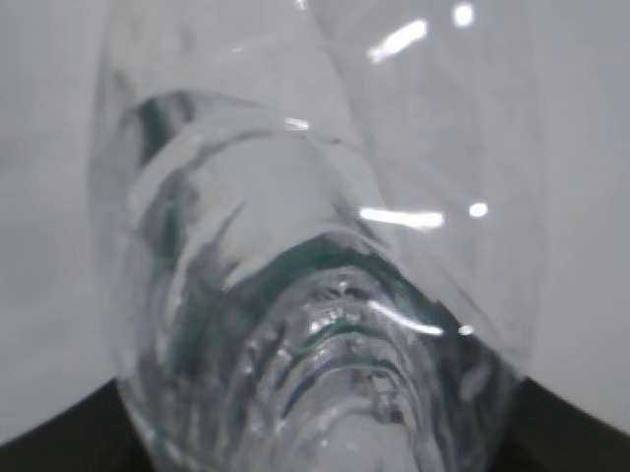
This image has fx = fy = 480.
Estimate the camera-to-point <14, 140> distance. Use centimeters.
22.0 cm.
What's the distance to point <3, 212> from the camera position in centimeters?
20.8 cm.
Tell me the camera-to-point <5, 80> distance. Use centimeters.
22.4 cm.
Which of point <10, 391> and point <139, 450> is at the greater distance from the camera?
Point <10, 391>.
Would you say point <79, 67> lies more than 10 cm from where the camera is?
Yes.
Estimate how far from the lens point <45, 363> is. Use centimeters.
20.8 cm.
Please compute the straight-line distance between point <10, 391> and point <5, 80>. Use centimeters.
13.8 cm.
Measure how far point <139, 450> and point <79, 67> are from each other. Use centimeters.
24.3 cm.
